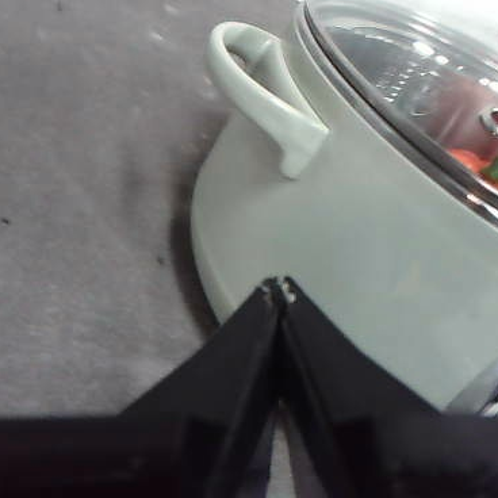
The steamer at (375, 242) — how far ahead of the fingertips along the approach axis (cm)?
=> 7.1 centimetres.
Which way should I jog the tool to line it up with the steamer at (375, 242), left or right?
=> Right.
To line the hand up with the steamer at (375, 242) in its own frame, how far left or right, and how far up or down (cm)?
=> Right 3.3 centimetres and down 2.3 centimetres.
